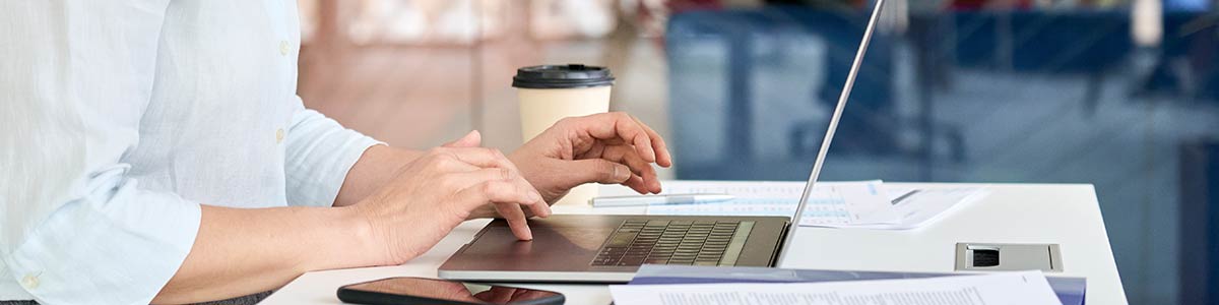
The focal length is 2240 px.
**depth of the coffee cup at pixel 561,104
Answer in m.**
1.969

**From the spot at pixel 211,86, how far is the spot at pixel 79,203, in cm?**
20.7

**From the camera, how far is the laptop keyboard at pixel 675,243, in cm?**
163.1

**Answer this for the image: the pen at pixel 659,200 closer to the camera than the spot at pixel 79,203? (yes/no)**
no

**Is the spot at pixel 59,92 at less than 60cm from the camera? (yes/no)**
no

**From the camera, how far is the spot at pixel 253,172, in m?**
1.770

